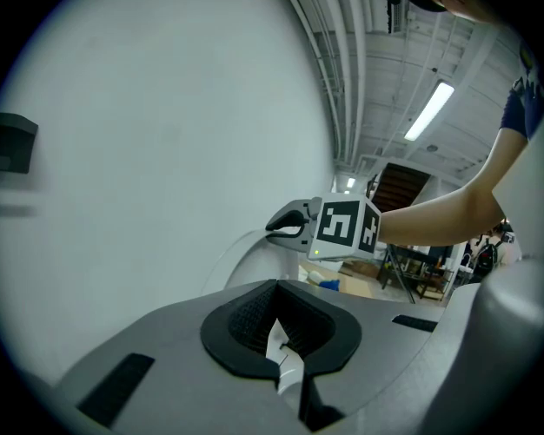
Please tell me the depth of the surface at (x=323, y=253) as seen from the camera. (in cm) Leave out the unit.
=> 15
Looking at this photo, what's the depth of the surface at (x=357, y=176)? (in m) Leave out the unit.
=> 4.06
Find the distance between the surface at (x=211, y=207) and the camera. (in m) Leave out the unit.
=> 0.49
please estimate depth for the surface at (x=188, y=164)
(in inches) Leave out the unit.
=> 14
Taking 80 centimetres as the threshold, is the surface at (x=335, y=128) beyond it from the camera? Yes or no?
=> yes
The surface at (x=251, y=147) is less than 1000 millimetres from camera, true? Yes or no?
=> yes
